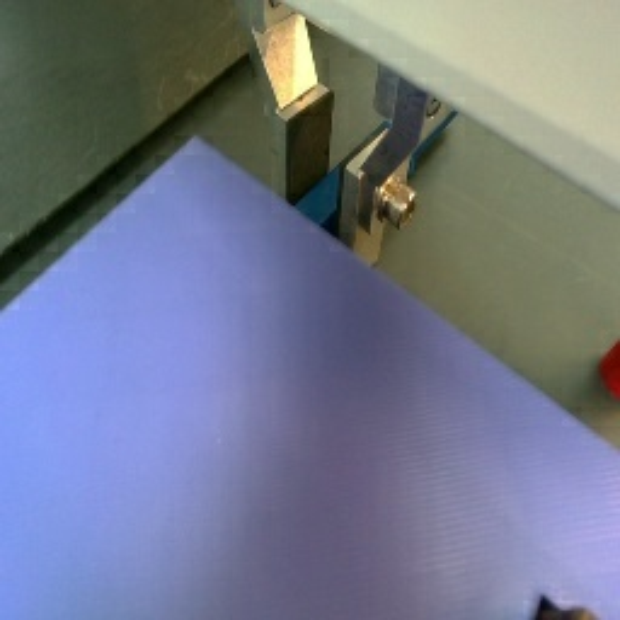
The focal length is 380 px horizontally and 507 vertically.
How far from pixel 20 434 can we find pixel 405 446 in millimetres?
66

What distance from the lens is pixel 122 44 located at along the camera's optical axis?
17.0 centimetres

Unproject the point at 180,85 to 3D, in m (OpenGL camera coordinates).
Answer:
(-0.060, 0.083, -0.185)

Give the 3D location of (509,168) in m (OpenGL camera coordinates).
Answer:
(0.096, 0.050, -0.173)

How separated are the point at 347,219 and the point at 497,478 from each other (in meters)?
0.083

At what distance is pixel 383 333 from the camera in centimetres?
7.3

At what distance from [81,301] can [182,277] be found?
2.1 cm

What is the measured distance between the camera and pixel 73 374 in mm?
70

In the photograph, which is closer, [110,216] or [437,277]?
[110,216]

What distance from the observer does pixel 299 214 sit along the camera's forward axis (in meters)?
0.087

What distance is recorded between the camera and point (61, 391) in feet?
0.225

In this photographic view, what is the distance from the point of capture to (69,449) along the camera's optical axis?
2.52 inches

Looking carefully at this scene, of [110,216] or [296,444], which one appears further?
[110,216]

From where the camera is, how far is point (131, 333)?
0.242 feet

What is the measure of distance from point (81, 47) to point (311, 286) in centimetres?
15.1

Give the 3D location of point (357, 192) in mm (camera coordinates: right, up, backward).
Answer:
(17, 28, -120)

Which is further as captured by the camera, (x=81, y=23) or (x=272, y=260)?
(x=81, y=23)

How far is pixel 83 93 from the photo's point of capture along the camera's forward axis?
16.1 cm

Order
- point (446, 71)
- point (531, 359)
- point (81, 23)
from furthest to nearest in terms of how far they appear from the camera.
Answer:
point (81, 23) → point (531, 359) → point (446, 71)

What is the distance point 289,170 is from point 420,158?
0.071 meters

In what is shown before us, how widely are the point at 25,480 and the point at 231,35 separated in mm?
191

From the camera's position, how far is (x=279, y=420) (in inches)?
2.58

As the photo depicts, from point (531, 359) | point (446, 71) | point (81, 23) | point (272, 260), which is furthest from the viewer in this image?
point (81, 23)
